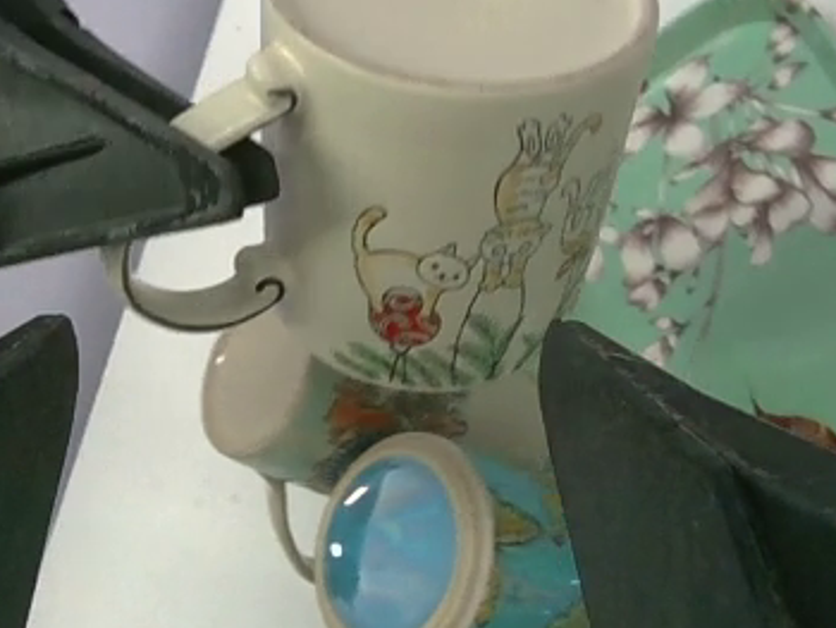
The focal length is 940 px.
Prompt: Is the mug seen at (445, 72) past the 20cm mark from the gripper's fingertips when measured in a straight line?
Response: No

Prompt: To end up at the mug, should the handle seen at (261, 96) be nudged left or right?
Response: Right

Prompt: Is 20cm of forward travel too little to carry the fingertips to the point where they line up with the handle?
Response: No

